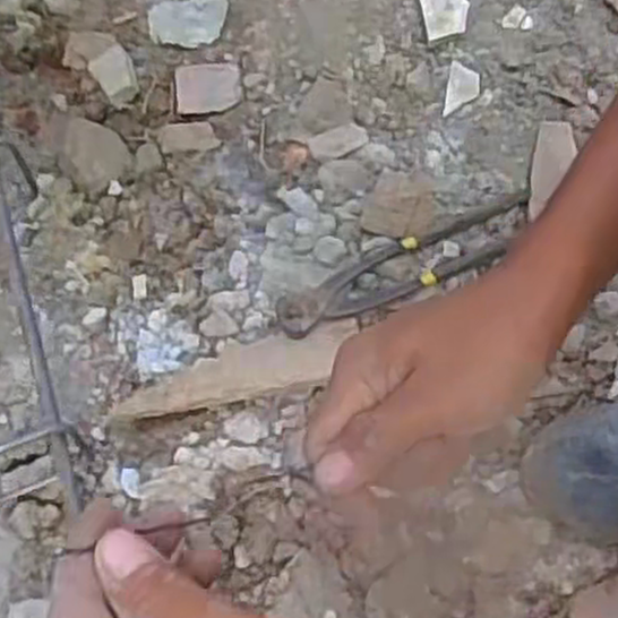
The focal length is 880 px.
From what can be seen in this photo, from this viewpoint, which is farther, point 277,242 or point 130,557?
point 277,242

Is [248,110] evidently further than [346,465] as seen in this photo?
Yes

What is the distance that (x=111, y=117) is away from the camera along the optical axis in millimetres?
799

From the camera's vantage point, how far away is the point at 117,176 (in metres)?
0.78

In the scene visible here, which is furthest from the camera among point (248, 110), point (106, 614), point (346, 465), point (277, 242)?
point (248, 110)

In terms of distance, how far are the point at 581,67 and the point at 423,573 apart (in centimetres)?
45.9

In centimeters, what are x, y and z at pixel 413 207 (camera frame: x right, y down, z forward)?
(8.5, -8.1, 69.2)

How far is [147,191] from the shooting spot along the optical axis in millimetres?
773

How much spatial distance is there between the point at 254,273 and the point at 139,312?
9.5 cm

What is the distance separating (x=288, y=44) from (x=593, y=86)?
282mm

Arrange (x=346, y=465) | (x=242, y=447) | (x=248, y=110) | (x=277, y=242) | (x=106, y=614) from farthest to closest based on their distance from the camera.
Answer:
1. (x=248, y=110)
2. (x=277, y=242)
3. (x=242, y=447)
4. (x=346, y=465)
5. (x=106, y=614)

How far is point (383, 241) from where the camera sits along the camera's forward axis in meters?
0.69

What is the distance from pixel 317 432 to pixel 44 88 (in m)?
0.63

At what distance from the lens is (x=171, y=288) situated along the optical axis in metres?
0.72

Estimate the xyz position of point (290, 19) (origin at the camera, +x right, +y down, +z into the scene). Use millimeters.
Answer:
(-16, -272, 817)

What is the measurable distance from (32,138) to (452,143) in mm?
391

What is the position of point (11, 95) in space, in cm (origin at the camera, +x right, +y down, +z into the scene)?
(-28.2, -20.6, 86.8)

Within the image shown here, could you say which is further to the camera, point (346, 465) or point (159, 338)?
point (159, 338)

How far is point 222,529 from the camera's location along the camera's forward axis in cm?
62.0

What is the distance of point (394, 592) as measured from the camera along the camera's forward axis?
0.59m

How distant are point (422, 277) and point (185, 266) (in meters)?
0.20

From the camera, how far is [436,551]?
0.60 m

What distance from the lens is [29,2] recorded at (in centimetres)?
87.9
